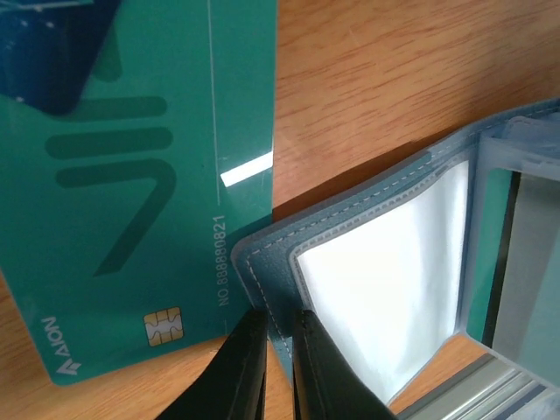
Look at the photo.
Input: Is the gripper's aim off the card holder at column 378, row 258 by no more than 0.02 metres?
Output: nope
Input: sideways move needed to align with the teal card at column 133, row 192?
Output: left by 0.028 metres
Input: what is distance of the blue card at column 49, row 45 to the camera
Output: about 0.049 metres
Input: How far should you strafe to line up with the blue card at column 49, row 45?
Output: left by 0.034 metres
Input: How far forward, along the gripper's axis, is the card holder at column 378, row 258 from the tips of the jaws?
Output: about 0.011 metres
